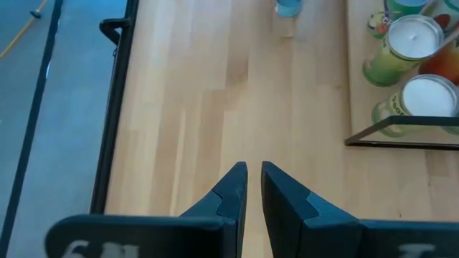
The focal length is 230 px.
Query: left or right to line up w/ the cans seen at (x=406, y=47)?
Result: right
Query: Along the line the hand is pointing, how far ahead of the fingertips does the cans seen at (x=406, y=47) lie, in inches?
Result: ~9.7 in
